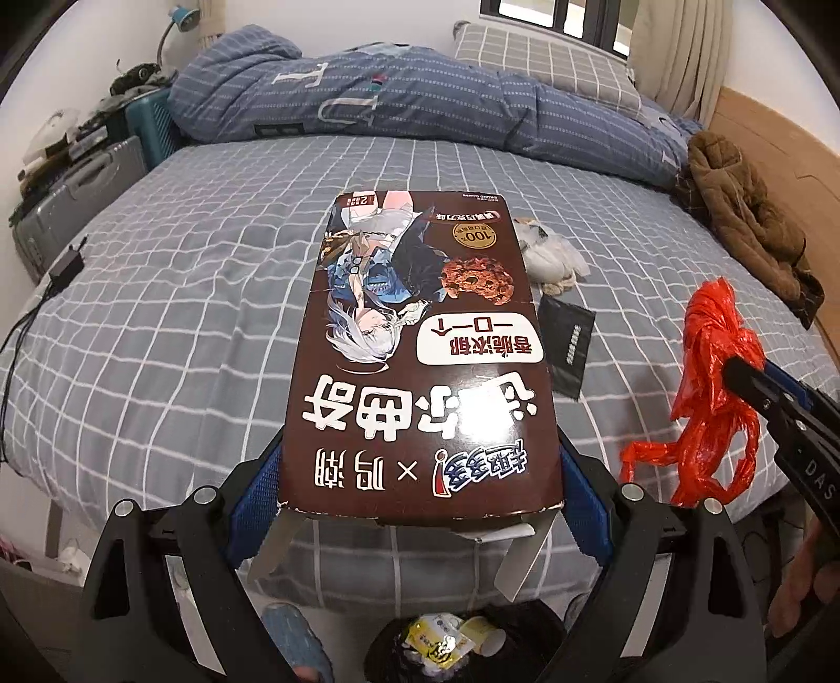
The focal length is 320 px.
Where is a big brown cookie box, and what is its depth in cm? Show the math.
Location: (420, 358)
Opposite edges: (296, 357), (543, 359)
Size in pixels = sqrt((543 - 296)^2 + (359 - 357)^2) = 247 px
True size: about 8.5 cm
Distance from the camera = focal length * true size / size in pixels = 320 * 8.5 / 247 = 11.0 cm
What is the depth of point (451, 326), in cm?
11.2
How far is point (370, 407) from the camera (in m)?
0.098
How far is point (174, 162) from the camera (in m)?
0.609
